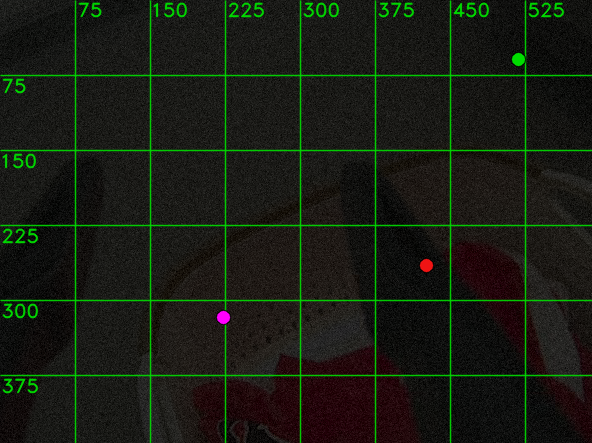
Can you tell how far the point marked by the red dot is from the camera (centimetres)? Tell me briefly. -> Maybe 9 centimetres.
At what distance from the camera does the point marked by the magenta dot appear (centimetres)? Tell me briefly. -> About 45 centimetres from the camera.
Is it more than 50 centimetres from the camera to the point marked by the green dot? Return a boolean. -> true
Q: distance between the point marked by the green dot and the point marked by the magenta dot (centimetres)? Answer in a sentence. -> I get 46 centimetres.
